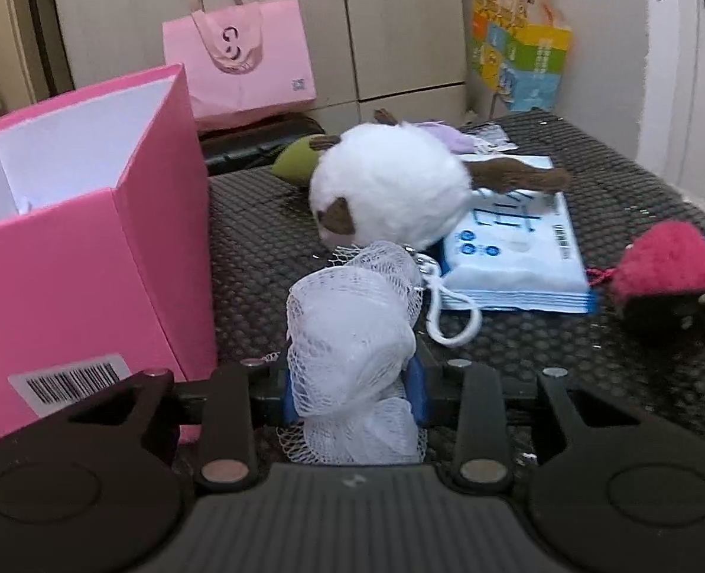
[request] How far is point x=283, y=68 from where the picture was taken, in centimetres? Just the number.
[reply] 85.3
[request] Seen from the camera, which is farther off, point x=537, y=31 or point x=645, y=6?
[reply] point x=537, y=31
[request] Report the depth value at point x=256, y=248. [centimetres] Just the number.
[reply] 28.2
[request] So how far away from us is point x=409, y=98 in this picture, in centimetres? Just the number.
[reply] 114.0
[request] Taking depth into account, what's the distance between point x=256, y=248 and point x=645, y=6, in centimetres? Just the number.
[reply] 73.1
